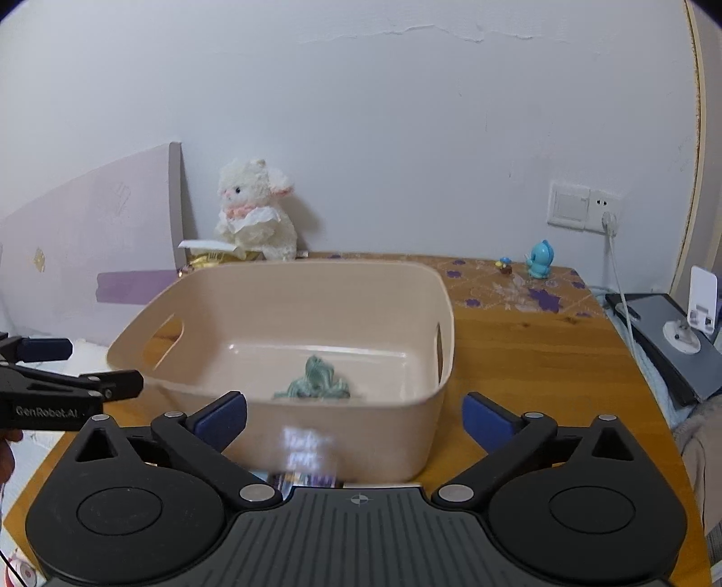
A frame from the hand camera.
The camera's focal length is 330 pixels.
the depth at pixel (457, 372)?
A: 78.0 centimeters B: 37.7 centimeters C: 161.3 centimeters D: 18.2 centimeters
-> B
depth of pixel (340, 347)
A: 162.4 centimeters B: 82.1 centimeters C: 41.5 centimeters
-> C
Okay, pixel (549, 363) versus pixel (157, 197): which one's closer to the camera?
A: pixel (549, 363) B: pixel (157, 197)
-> A
